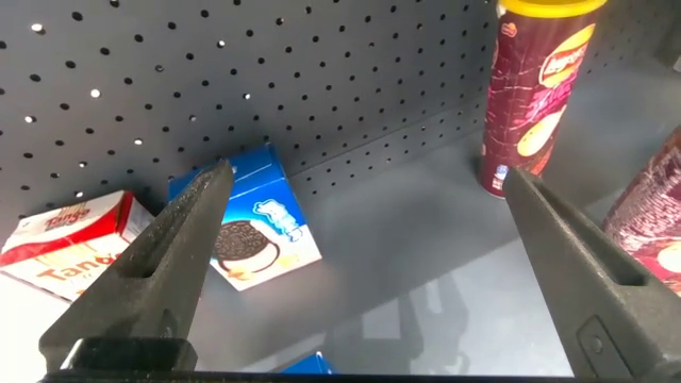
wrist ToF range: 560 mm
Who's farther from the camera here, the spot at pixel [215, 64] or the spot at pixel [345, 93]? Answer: spot at pixel [345, 93]
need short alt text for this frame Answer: Open gripper jaws over a grey shelf with snack boxes and chip canisters against a perforated back panel.
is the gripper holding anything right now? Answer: No, the jaws are open with nothing gripped between them.
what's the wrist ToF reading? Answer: 560 mm
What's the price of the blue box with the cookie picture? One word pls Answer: Unknown
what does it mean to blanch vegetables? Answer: Boil briefly, then chill in ice water
